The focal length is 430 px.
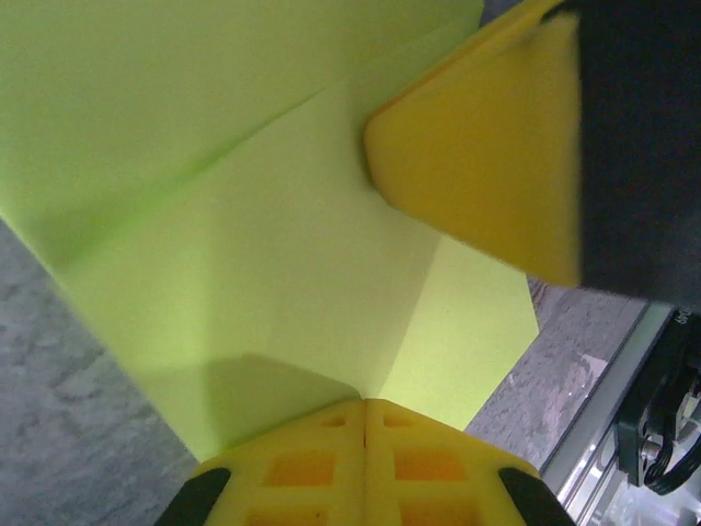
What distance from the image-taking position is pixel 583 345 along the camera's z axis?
6.86 inches

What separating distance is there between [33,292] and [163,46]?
1.39 inches

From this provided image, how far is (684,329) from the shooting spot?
0.253 m

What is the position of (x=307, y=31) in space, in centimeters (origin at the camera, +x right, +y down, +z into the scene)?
(-0.8, -3.7, 6.8)

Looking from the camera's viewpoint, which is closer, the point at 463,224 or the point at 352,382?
the point at 463,224

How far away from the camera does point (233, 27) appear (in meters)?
0.061

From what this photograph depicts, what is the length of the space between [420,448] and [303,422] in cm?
2.2

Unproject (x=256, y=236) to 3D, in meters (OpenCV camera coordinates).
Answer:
(-0.016, -0.004, 0.070)

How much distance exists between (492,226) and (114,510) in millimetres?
71

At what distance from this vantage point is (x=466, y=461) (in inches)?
2.57

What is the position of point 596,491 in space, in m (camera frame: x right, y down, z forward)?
(0.129, 0.123, 0.229)

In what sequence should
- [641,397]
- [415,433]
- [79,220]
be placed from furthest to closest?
1. [641,397]
2. [415,433]
3. [79,220]

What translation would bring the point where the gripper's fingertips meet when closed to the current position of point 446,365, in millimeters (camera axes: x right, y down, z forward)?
(22, -9, 17)

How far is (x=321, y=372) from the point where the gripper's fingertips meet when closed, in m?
0.018

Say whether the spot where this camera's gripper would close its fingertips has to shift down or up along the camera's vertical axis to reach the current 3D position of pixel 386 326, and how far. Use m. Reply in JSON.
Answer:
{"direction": "up", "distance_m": 0.022}

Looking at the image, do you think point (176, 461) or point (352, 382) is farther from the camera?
point (352, 382)

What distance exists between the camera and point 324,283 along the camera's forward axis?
0.263 feet

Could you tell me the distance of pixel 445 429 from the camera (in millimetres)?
75

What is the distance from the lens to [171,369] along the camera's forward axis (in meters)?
0.065

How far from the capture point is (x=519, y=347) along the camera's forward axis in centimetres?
13.5

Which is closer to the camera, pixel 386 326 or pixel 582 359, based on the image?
pixel 386 326

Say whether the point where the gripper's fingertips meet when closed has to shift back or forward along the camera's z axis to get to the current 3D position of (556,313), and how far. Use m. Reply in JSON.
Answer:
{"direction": "forward", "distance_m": 0.058}

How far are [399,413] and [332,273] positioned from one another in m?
0.030

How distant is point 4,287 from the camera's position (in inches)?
1.99

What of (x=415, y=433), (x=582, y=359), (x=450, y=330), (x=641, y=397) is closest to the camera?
(x=415, y=433)

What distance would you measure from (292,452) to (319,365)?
1.7 cm
